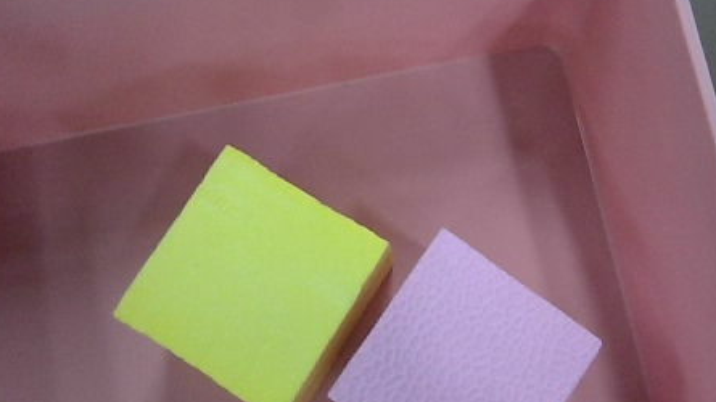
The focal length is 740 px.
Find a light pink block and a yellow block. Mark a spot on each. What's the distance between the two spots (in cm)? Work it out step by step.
Light pink block: at (464, 375), depth ≈ 23.9 cm
Yellow block: at (256, 283), depth ≈ 24.8 cm
Offset across the image ≈ 7.5 cm
Depth offset = 24.8 - 23.9 = 0.9 cm
Total distance = sqrt(offset across the image^2 + depth offset^2) = sqrt(7.5^2 + 0.9^2) = 7.6 cm
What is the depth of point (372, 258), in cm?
25.1
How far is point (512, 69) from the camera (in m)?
0.333
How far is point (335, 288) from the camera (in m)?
0.249
